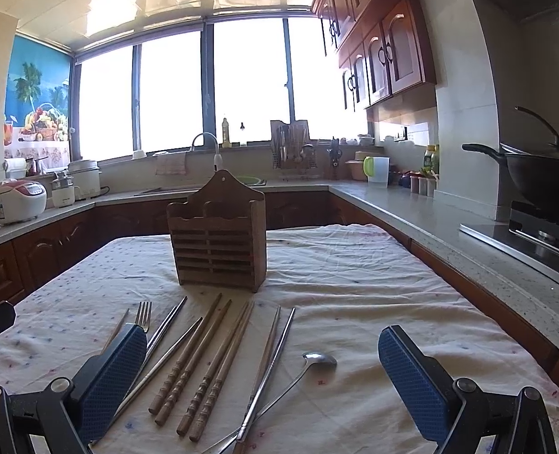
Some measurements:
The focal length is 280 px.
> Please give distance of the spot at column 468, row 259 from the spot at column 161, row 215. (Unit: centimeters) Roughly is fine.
approximately 151 centimeters
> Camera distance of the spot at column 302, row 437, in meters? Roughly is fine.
approximately 0.17 meters
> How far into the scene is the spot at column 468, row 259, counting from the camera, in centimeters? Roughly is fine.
approximately 37 centimeters
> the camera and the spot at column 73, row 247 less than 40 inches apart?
no
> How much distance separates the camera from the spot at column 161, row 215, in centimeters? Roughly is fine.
approximately 151 centimeters
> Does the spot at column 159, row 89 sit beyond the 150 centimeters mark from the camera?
yes
